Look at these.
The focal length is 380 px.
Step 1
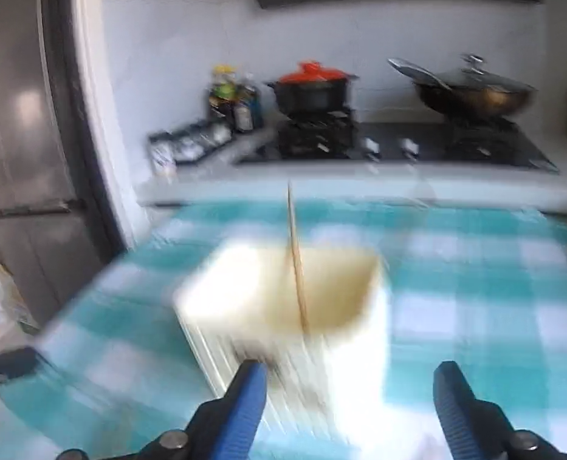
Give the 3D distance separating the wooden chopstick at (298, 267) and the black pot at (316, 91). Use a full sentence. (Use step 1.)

As the crow flies, the wooden chopstick at (298, 267) to the black pot at (316, 91) is 67.1 cm.

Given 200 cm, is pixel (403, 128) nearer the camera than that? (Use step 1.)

yes

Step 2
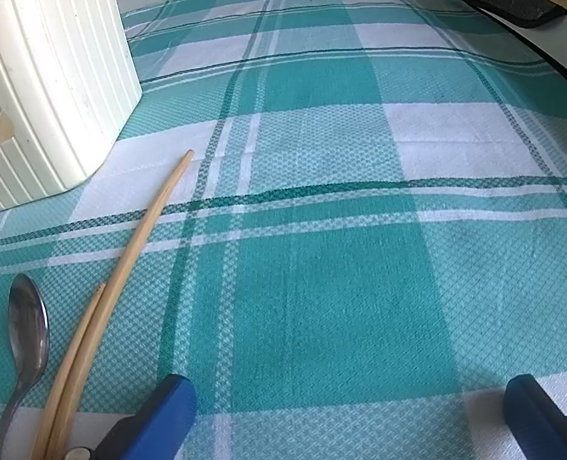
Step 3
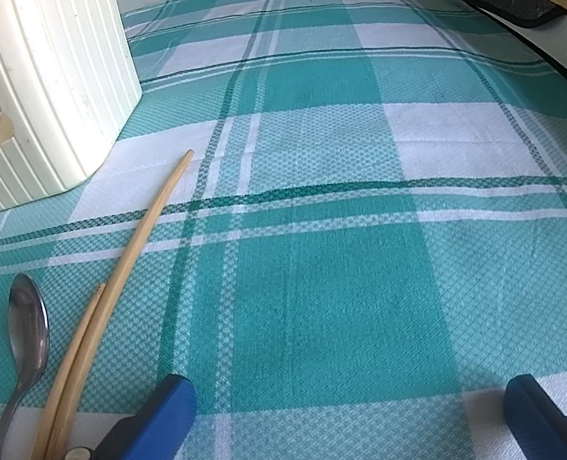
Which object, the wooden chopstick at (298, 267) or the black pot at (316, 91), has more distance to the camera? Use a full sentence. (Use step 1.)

Of the wooden chopstick at (298, 267) and the black pot at (316, 91), the one with the larger depth is the black pot.

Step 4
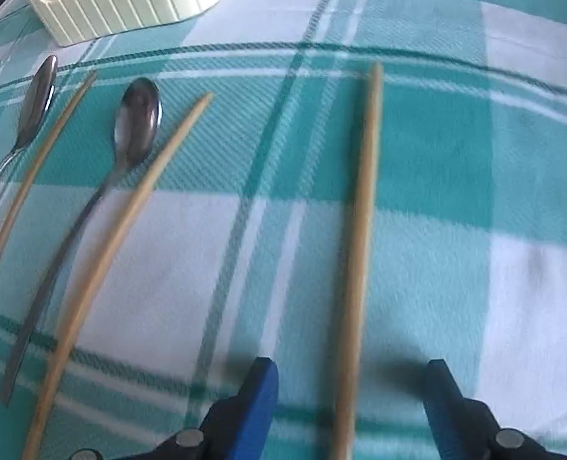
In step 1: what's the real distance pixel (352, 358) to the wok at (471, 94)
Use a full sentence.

The real-world distance between pixel (352, 358) and the wok at (471, 94) is approximately 69.9 cm.

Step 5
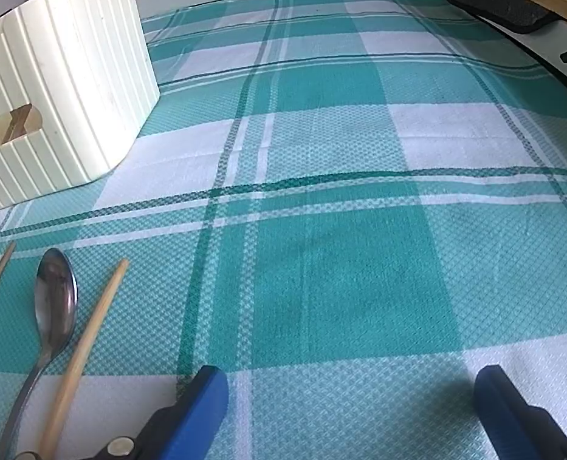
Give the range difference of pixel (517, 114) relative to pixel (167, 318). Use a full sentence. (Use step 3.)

The extra depth of pixel (517, 114) over pixel (167, 318) is 6.4 cm.

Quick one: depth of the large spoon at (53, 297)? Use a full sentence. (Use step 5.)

The camera sees the large spoon at (53, 297) at a depth of 13.5 cm.

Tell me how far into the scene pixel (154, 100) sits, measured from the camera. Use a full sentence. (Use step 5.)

In camera coordinates, pixel (154, 100) has a depth of 27.7 cm.

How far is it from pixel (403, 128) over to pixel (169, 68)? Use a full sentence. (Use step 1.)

The distance of pixel (403, 128) from pixel (169, 68) is about 69.8 cm.

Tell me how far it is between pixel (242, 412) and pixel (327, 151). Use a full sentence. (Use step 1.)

The straight-line distance between pixel (242, 412) and pixel (327, 151) is 83.0 cm.

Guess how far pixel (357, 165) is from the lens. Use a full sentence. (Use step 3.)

From the lens, pixel (357, 165) is about 17.5 cm away.

